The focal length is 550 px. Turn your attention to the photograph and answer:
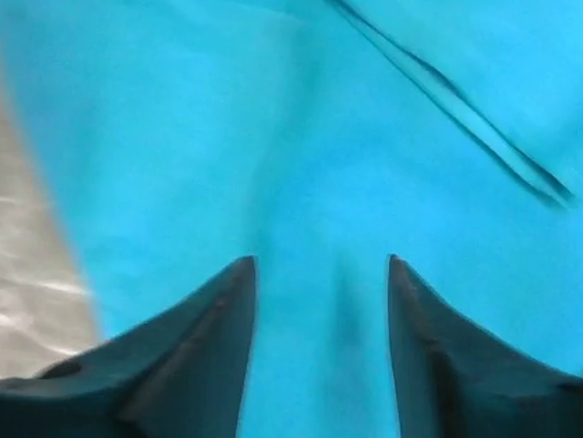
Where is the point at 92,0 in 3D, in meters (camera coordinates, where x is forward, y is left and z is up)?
(0.230, 0.082, 0.090)

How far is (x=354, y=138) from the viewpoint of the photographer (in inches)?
9.09

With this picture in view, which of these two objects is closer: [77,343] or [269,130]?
[269,130]

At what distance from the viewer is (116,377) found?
0.075 meters

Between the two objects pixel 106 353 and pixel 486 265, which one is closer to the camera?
pixel 106 353

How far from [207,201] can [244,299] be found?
101mm

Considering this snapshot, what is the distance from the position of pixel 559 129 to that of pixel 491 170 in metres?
0.033

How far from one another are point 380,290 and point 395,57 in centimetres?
10.0

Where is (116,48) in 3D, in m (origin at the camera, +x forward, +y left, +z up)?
(0.232, 0.072, 0.071)

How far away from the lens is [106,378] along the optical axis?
74 mm

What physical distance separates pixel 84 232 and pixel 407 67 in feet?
0.507

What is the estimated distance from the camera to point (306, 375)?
0.810ft

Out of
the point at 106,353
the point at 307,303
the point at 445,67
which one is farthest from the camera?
the point at 307,303

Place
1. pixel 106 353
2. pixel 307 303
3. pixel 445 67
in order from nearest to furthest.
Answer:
pixel 106 353 < pixel 445 67 < pixel 307 303

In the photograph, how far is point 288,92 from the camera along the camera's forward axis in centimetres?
23.0

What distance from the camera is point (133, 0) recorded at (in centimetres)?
23.0

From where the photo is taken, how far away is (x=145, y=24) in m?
0.231

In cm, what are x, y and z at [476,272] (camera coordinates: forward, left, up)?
(23.6, -8.1, -2.4)

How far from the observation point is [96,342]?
0.254 m

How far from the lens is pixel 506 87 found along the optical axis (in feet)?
0.725

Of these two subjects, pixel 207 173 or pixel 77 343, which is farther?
pixel 77 343

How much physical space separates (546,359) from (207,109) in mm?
186

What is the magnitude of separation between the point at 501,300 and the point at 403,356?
0.461 ft
